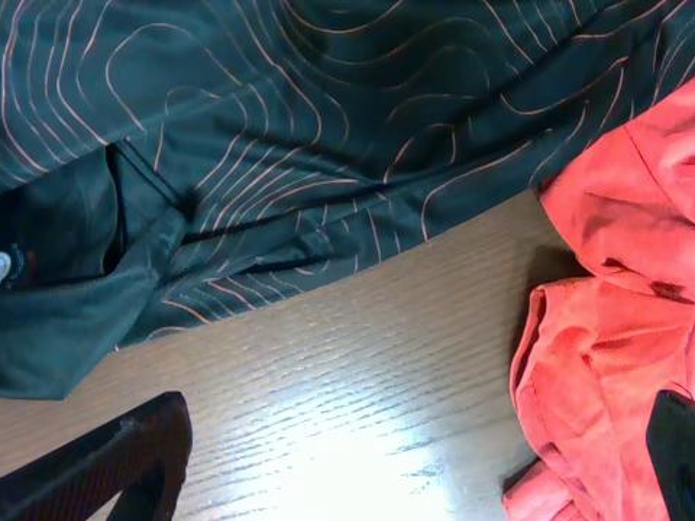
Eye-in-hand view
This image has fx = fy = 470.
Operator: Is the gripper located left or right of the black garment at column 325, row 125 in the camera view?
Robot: right
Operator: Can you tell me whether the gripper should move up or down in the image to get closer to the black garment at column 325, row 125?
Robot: up
